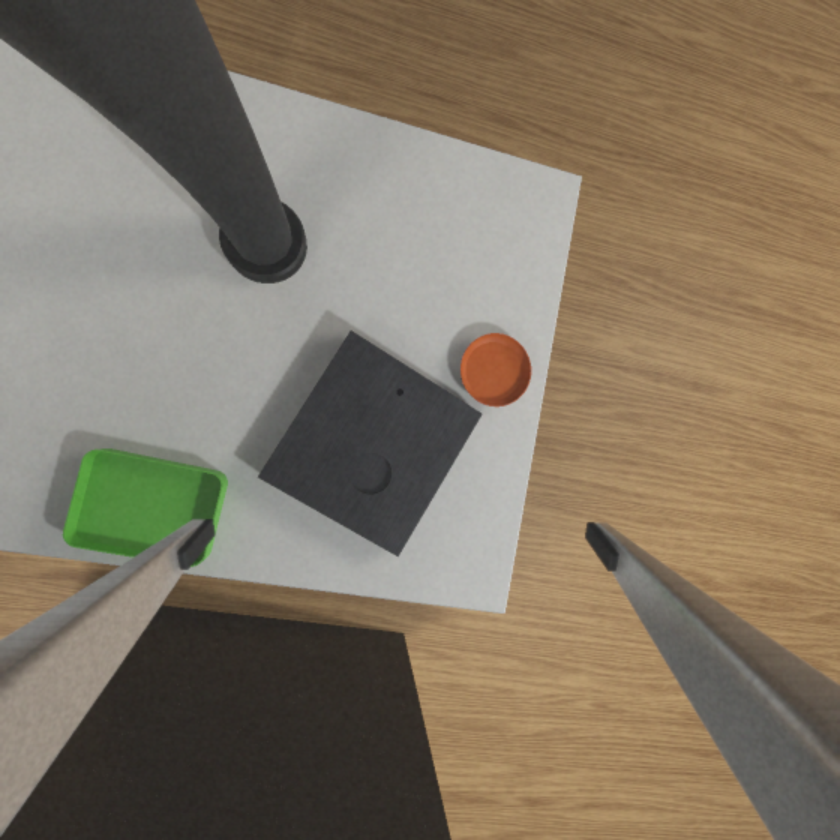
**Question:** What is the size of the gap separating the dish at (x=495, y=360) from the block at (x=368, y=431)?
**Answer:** 1.1 centimetres.

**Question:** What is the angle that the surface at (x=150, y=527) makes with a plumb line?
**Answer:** 90 deg.

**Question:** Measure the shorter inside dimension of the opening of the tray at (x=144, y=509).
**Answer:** 9.8 centimetres.

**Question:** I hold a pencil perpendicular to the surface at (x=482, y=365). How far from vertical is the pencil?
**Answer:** 0 deg.

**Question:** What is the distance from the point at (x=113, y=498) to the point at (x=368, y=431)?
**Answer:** 27.8 centimetres.

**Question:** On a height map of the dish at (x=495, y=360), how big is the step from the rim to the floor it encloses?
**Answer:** 1.0 centimetres.

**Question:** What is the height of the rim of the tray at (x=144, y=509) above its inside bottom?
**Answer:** 1.8 centimetres.

